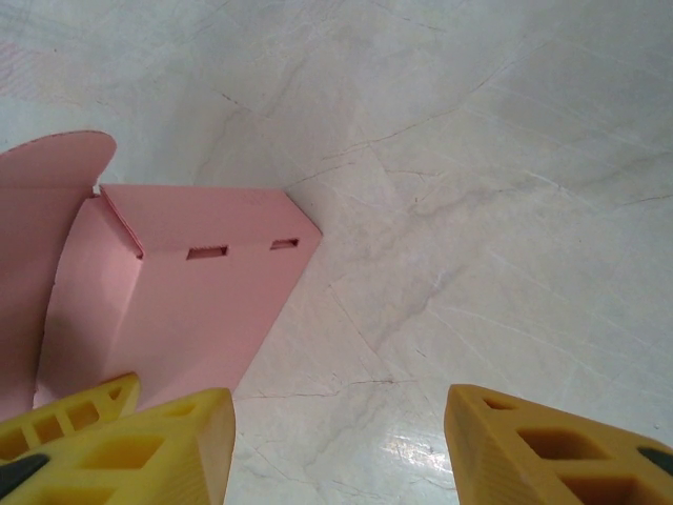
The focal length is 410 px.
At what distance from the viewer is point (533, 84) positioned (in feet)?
0.510

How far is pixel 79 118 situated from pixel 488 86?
0.404 metres

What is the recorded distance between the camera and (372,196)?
0.664ft

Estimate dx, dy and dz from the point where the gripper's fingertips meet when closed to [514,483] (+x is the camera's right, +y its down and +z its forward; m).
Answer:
(0.025, -0.002, -0.034)

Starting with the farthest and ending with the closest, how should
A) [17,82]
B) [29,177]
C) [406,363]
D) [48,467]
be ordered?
[17,82] → [406,363] → [29,177] → [48,467]

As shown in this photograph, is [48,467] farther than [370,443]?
No

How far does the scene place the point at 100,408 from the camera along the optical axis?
0.529ft

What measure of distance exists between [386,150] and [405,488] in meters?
0.164

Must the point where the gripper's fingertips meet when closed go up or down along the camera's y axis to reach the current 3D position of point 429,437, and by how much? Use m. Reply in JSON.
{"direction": "down", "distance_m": 0.050}

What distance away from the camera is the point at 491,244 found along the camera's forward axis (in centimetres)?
16.9

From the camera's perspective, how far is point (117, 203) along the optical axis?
0.156 m

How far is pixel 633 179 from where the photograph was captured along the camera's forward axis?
138 millimetres

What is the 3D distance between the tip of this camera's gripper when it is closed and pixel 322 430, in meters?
0.154

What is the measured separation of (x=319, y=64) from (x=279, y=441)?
0.221 metres

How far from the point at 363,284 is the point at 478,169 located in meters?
0.078

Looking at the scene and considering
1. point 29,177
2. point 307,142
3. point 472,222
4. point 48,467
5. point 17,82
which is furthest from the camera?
point 17,82

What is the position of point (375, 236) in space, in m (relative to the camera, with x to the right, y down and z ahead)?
(0.022, -0.009, 0.203)

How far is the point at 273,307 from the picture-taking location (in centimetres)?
23.9

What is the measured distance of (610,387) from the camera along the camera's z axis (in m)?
0.146

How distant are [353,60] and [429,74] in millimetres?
44

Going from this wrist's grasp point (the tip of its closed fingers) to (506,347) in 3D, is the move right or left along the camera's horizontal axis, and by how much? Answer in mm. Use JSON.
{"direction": "right", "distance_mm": 70}

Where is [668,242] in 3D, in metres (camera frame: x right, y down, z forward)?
(0.110, -0.004, 0.134)

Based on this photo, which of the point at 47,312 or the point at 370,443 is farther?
the point at 370,443

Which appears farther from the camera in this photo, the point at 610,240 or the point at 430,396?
the point at 430,396

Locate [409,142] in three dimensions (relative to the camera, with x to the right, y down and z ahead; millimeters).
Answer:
(36, -51, 189)

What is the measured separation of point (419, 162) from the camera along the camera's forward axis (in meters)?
0.186
